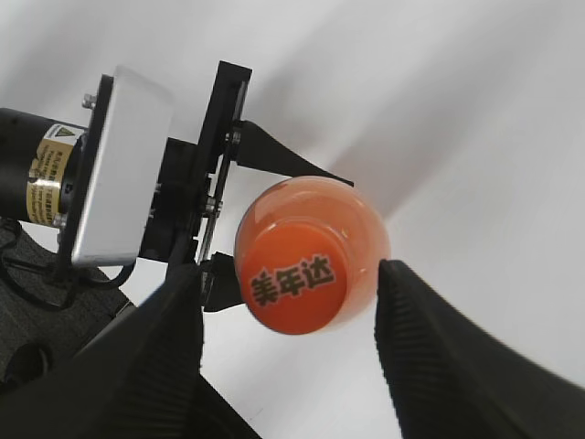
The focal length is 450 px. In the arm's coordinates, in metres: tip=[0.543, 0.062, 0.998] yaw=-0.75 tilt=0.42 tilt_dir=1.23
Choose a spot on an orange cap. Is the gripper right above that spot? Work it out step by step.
Orange cap: at (293, 273)
Where the gripper would land: (290, 296)
Offset right in the image ≈ 0.002 m
Offset up in the image ≈ 0.007 m
Image right, in the arm's axes = (cos(yaw), sin(yaw)) = (cos(-0.75), sin(-0.75)) = (0.732, -0.682)
Image up, in the arm's axes = (-sin(yaw), cos(yaw)) = (0.682, 0.732)
Move = offset right × image right + offset up × image up = 0.002 × (0.732, -0.682) + 0.007 × (0.682, 0.732) = (0.006, 0.004) m
Target = tip + move = (0.543, 0.062) + (0.006, 0.004) = (0.549, 0.066) m
Length of the move = √(0.006² + 0.004²) = 0.007 m
Lined up (within 0.02 m)? 0.007 < 0.02, so yes
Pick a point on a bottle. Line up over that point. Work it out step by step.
Bottle: at (312, 240)
Where the gripper would land: (290, 296)
Offset right in the image ≈ 0.007 m
Offset up in the image ≈ 0.016 m
Image right, in the arm's axes = (cos(yaw), sin(yaw)) = (cos(-0.75), sin(-0.75)) = (0.732, -0.682)
Image up, in the arm's axes = (-sin(yaw), cos(yaw)) = (0.682, 0.732)
Move = offset right × image right + offset up × image up = 0.007 × (0.732, -0.682) + 0.016 × (0.682, 0.732) = (0.016, 0.007) m
Target = tip + move = (0.543, 0.062) + (0.016, 0.007) = (0.559, 0.069) m
Length of the move = √(0.016² + 0.007²) = 0.017 m
Lined up to begin with (within 0.02 m)? 0.017 < 0.02, so yes
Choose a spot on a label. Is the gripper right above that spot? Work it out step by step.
Label: at (56, 146)
Where the gripper would land: (290, 296)
Offset right in the image ≈ -0.131 m
Offset up in the image ≈ 0.050 m
Image right, in the arm's axes = (cos(yaw), sin(yaw)) = (cos(-0.75), sin(-0.75)) = (0.732, -0.682)
Image up, in the arm's axes = (-sin(yaw), cos(yaw)) = (0.682, 0.732)
Move = offset right × image right + offset up × image up = -0.131 × (0.732, -0.682) + 0.050 × (0.682, 0.732) = (-0.062, 0.126) m
Target = tip + move = (0.543, 0.062) + (-0.062, 0.126) = (0.481, 0.188) m
Length of the move = √((-0.062)² + 0.126²) = 0.140 m
Lined up (within 0.02 m)? 0.140 ≥ 0.02, so no
